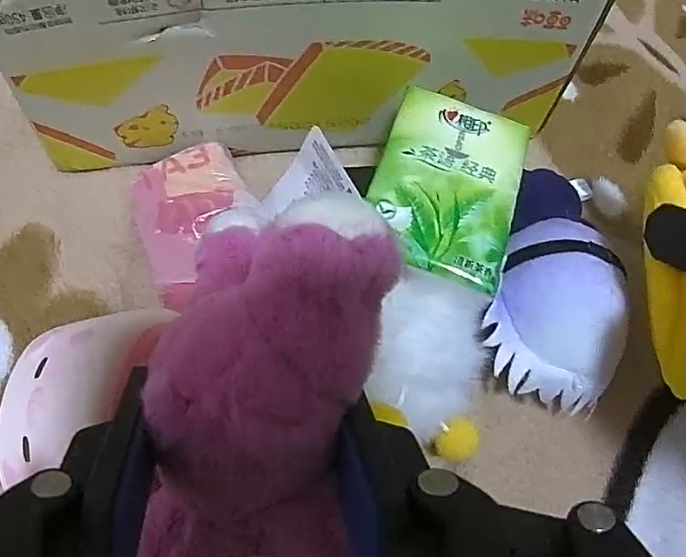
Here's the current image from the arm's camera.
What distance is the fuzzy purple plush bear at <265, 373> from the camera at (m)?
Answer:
0.095 metres.
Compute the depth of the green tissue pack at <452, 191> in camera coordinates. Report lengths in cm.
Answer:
18.2 centimetres.
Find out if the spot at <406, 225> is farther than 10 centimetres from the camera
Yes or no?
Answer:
Yes.
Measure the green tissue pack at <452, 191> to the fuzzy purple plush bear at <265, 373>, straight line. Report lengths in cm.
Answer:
11.1 centimetres.
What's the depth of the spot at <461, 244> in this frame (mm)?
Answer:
175 millimetres.
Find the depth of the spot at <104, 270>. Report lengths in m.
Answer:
0.208 metres.
